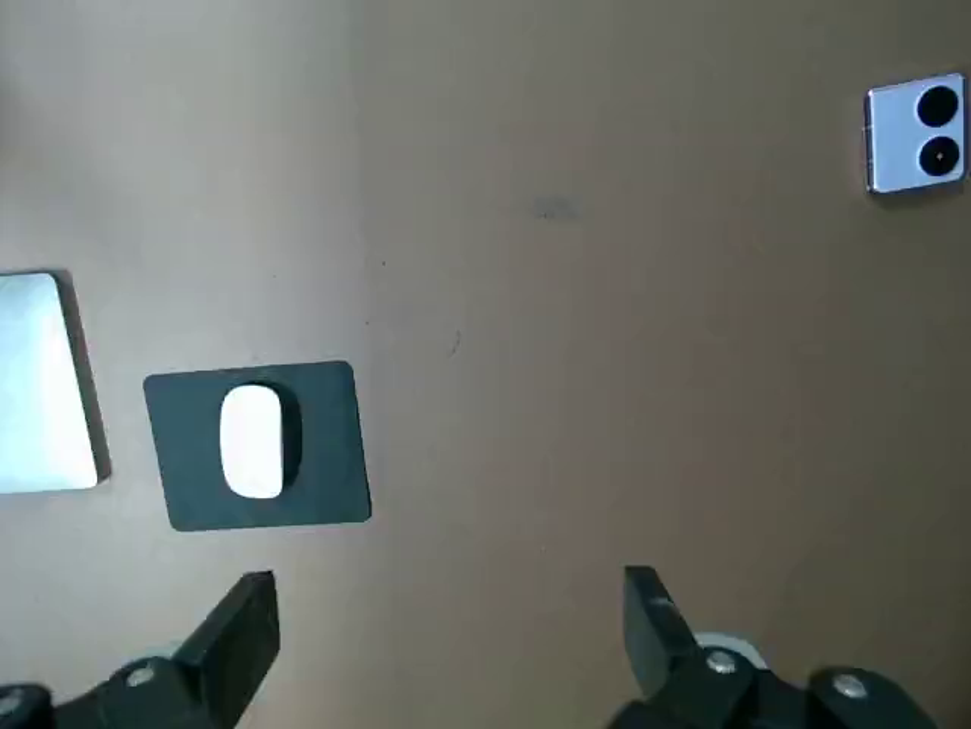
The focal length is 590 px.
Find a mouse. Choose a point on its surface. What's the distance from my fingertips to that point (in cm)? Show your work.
Where the fingertips would meet: pixel (455, 573), depth ≈ 15.6 cm
Mouse: pixel (254, 439), depth ≈ 55.4 cm
Forward = object depth - fingertip depth = 55.4 - 15.6 = 39.8 cm
Right of the fingertips ≈ -21.2 cm
Down from the fingertips ≈ 1.4 cm
Distance = sqrt(forward^2 + right^2 + down^2) = sqrt(39.8^2 + (-21.2)^2 + 1.4^2) = 45.1 cm
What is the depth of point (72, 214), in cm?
54.1
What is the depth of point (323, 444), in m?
0.57
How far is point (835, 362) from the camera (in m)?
0.54
